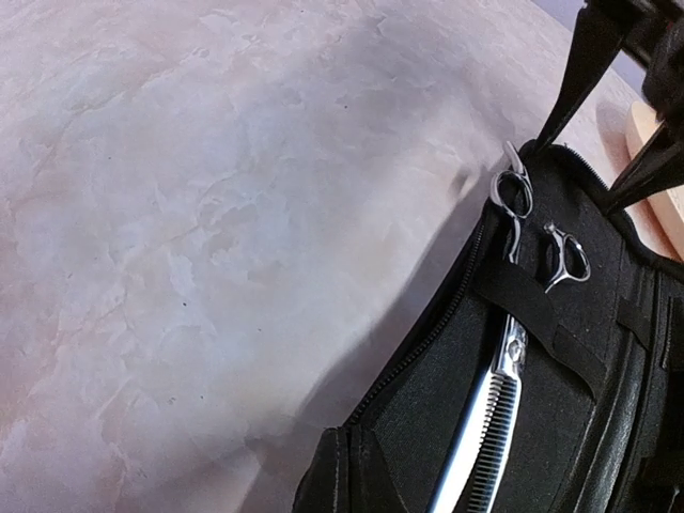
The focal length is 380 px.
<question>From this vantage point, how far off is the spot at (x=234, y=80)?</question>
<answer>15.1 cm</answer>
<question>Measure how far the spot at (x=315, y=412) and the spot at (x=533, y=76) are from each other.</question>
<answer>28.4 cm</answer>
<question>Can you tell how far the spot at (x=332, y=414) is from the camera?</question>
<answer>10.9 cm</answer>
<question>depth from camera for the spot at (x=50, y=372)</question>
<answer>8.6 cm</answer>
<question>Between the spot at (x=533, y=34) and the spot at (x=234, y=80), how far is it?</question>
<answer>31.6 cm</answer>
